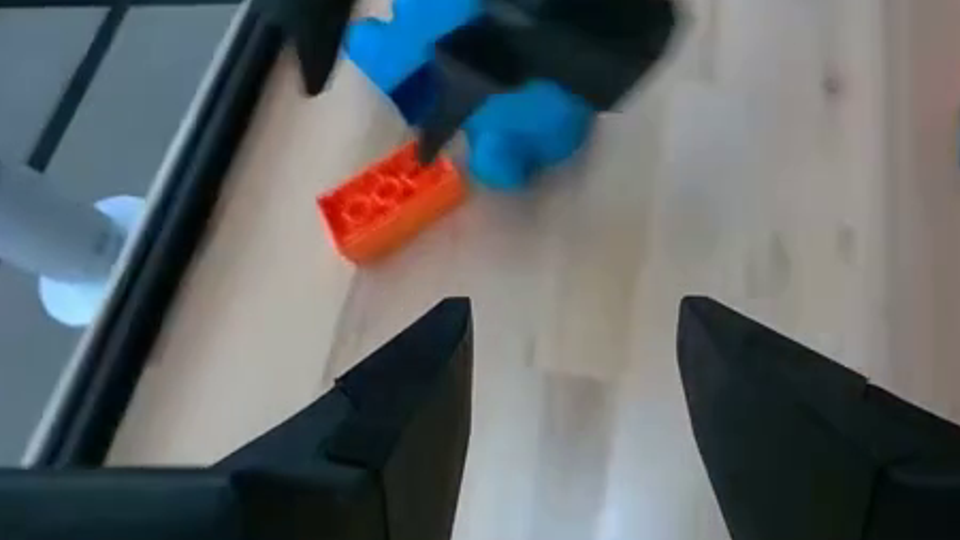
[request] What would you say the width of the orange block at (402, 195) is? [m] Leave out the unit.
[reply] 0.038
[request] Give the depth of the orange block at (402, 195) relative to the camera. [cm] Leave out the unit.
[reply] 31.7
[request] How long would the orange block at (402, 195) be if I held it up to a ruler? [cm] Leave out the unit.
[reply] 6.4
